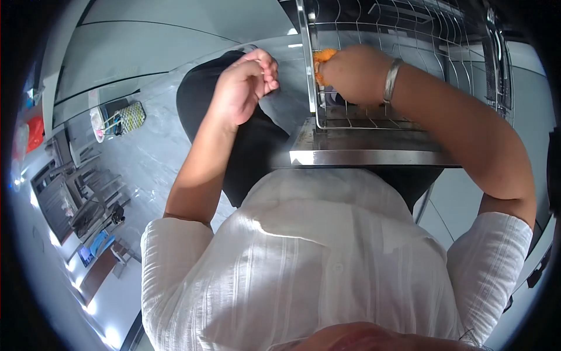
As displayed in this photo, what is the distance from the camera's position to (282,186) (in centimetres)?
25.0

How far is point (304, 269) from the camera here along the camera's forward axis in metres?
0.146

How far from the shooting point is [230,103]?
0.736 feet

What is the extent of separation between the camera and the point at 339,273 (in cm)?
14.6

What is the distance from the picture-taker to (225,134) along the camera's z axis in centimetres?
25.7

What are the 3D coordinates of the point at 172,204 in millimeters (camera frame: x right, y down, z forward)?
(-206, 56, 271)

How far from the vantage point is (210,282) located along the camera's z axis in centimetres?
12.8

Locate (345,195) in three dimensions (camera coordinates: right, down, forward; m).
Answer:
(0.078, 0.030, 0.232)

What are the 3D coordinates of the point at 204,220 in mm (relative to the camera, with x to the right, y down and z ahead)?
(-152, 86, 299)

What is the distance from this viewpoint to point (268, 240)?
14.5cm

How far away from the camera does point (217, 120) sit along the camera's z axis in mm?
234

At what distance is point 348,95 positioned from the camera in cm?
19.9
